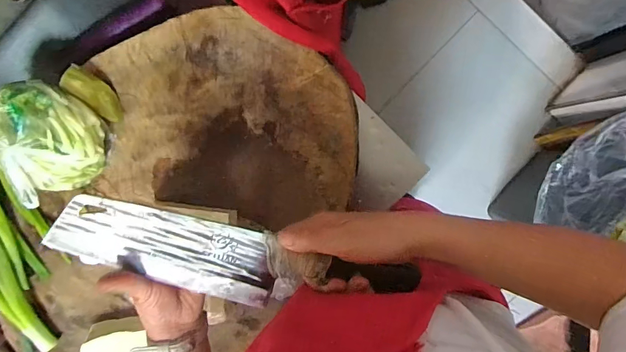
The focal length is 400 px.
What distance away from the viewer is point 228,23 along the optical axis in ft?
1.729

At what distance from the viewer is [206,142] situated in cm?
54.4

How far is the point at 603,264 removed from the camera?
12.43 inches

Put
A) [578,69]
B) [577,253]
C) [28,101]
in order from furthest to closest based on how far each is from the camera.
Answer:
[578,69]
[28,101]
[577,253]

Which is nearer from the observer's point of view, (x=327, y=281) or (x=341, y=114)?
(x=327, y=281)

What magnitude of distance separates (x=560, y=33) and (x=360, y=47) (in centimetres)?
62.7

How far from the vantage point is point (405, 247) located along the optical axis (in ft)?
1.113

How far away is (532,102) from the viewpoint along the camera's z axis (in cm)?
132.5

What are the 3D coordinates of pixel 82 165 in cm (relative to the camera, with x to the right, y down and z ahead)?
(-29.3, -1.3, 51.4)

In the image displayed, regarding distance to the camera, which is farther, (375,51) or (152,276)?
(375,51)

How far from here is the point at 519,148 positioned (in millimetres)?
1357

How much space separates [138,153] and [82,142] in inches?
2.69

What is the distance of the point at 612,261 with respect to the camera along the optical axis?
31.6 centimetres

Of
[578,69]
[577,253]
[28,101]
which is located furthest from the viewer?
[578,69]

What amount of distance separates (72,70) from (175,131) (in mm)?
143

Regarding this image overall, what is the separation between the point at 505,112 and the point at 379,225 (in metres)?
1.151

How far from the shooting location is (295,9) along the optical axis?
1.580 feet

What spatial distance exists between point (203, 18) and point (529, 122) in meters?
1.192

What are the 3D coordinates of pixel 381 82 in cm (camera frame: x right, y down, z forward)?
(23.1, -31.5, 135.2)

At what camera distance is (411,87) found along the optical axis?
1.356m

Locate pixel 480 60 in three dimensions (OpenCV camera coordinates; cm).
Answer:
(53.7, -37.1, 129.3)

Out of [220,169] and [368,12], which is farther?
[368,12]

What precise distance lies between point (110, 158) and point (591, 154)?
96.9 centimetres
